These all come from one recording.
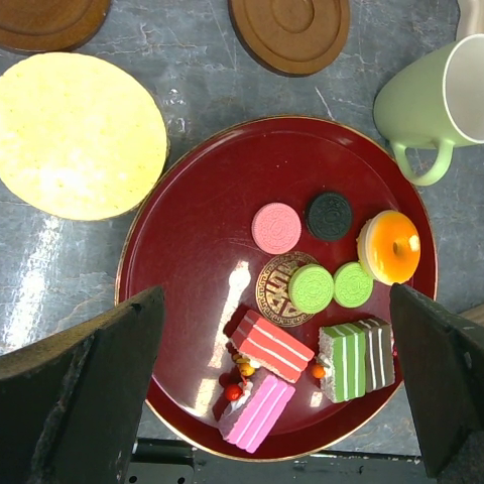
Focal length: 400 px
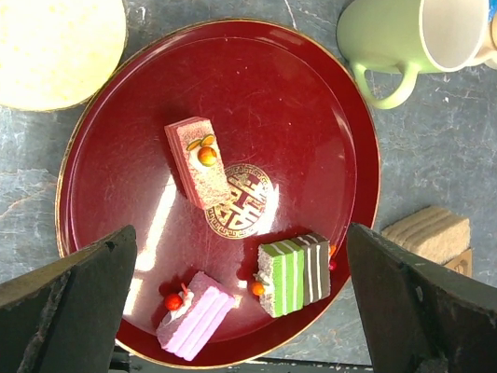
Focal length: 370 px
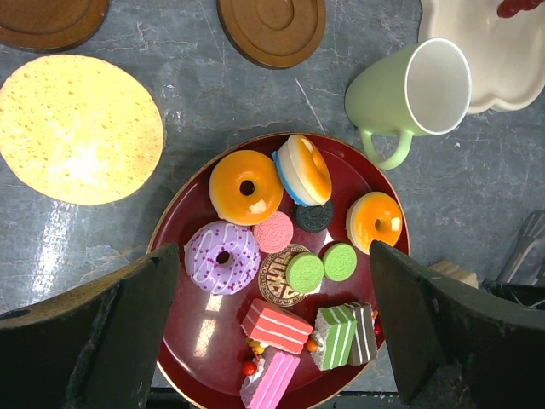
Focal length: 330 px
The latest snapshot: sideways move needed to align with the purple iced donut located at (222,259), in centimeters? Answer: 5.0 cm to the left.
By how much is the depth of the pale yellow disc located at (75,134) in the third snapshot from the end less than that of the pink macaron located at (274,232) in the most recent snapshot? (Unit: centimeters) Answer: 9.2 cm.
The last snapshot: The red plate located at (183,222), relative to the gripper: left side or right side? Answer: Left.
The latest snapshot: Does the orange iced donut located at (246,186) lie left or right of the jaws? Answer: Left.
